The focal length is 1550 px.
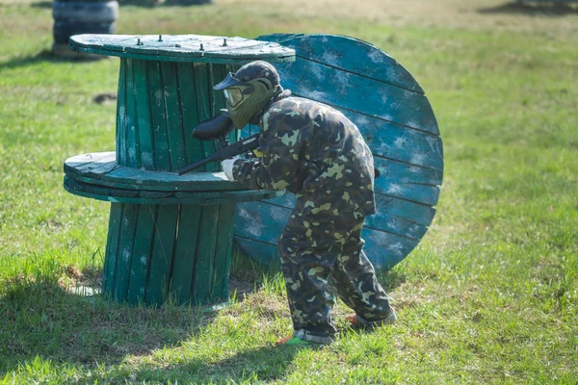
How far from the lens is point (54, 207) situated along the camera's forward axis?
14672mm

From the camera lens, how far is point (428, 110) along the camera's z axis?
41.3ft

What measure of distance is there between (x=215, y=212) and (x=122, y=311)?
90 cm

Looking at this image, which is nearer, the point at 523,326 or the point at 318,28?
the point at 523,326

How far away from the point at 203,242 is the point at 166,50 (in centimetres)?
176

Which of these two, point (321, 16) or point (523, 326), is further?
point (321, 16)

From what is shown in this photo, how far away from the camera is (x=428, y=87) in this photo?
30.0 metres

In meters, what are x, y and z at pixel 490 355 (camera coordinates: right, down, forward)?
(1.26, 1.02, 9.63)

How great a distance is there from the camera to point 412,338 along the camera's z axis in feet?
33.2

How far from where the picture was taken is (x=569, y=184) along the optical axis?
60.1ft

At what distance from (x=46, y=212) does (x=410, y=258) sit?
3447mm

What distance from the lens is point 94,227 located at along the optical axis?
45.7 feet

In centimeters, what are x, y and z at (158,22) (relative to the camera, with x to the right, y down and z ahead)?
(-336, -438, 3984)

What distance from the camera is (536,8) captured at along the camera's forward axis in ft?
194

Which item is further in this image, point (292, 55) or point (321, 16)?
point (321, 16)

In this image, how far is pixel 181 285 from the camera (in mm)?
10430

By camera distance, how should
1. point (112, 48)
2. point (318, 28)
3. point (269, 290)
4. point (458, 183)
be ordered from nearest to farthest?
point (112, 48) → point (269, 290) → point (458, 183) → point (318, 28)

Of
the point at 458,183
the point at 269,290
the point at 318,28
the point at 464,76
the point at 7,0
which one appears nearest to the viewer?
the point at 269,290

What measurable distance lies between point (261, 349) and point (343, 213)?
3.25 feet

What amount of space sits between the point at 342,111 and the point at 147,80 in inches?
116

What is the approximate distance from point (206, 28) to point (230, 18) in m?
4.86

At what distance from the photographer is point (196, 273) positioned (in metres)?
10.5

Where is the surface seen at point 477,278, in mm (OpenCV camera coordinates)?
(1519, 695, 12484)
